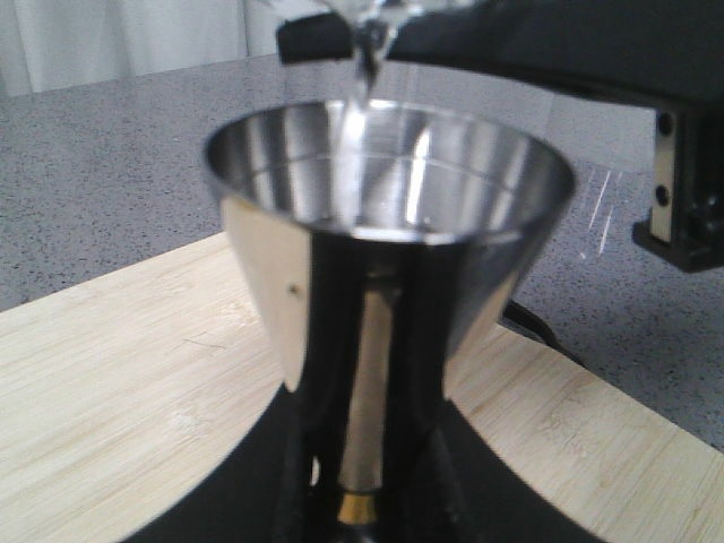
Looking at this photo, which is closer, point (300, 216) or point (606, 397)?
point (300, 216)

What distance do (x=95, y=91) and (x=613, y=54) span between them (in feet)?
1.825

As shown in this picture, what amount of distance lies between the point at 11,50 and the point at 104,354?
0.405 m

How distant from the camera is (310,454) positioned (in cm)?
8.1

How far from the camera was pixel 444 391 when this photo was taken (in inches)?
3.35

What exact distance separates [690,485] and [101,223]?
13.40 inches

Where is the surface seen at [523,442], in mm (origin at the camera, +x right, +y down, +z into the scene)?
(64, 77, 222)

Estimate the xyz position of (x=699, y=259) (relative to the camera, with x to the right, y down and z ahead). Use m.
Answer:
(0.068, 0.002, 0.114)

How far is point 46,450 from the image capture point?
203 mm

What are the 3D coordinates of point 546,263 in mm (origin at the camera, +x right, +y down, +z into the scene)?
(120, 9, 363)

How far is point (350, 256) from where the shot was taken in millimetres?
61

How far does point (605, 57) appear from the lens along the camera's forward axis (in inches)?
3.39

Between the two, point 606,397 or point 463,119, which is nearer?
point 463,119

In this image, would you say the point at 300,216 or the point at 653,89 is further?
the point at 300,216

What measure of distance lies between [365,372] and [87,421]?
18.3 cm

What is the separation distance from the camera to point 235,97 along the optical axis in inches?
22.20

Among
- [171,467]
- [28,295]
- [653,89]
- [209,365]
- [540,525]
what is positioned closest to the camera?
[540,525]

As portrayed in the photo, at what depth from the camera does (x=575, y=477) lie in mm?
211

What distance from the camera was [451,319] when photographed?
70 millimetres

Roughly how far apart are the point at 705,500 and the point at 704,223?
14.7cm

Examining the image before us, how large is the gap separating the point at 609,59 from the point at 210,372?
0.202 metres

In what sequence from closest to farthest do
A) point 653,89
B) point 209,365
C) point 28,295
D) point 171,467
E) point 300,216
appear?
point 653,89
point 300,216
point 171,467
point 209,365
point 28,295

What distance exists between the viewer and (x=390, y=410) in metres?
0.078
